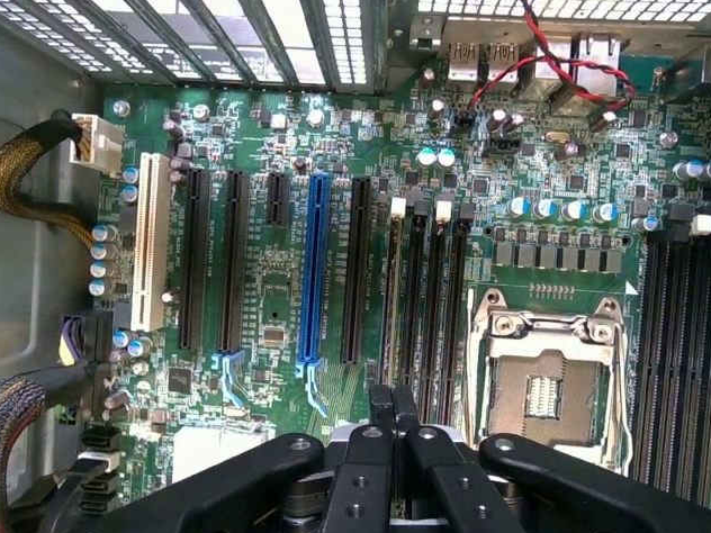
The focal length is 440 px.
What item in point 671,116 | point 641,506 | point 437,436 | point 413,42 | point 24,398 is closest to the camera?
point 641,506

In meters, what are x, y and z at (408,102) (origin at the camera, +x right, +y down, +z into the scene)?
(0.026, -0.080, 0.218)

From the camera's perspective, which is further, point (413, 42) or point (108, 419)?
point (108, 419)

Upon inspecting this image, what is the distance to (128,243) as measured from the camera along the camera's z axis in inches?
8.81

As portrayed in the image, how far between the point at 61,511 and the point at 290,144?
0.666 feet

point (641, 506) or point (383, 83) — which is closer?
point (641, 506)

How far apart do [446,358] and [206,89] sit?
179 mm

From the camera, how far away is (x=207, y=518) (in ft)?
0.258

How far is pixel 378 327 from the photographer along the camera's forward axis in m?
0.218

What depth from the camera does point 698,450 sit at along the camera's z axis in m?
0.209

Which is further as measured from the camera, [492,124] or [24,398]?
[492,124]

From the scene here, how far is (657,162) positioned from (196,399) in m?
0.256

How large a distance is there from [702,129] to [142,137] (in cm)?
27.4

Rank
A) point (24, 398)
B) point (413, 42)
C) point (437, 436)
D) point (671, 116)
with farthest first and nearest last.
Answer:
point (671, 116), point (413, 42), point (24, 398), point (437, 436)

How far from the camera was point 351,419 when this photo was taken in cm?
22.0

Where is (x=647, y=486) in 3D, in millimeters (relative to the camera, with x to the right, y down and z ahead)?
(56, 42, 84)

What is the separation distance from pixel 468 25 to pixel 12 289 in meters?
0.222

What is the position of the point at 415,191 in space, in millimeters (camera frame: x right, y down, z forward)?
(29, -36, 215)

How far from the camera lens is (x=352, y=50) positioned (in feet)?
0.565

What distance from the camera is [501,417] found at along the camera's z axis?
0.213 m

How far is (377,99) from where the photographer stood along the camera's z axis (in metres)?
0.219

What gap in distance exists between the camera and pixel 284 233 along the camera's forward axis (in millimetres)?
222

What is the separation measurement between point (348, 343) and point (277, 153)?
0.329 feet
